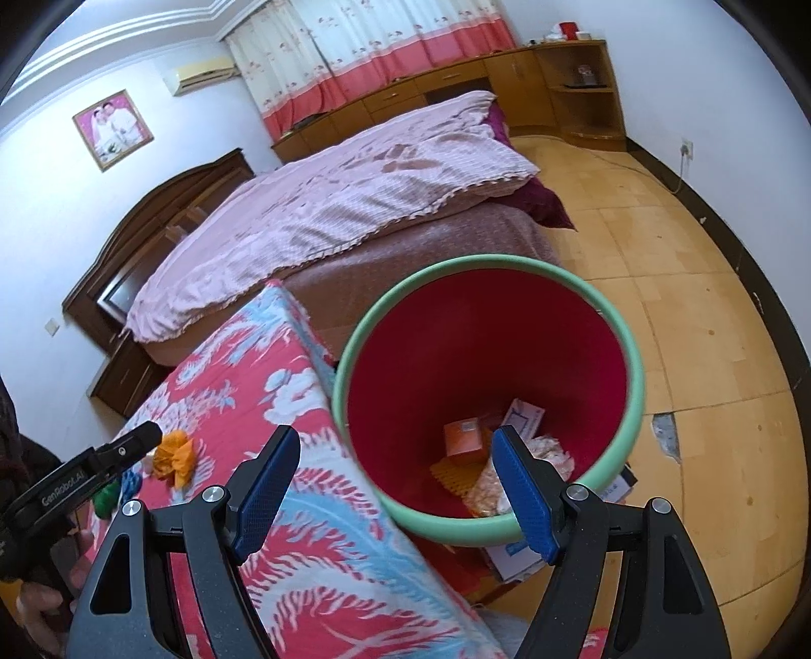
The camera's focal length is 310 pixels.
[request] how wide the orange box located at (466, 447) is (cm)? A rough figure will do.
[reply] 5cm.
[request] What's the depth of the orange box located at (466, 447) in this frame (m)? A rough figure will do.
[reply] 0.35m.
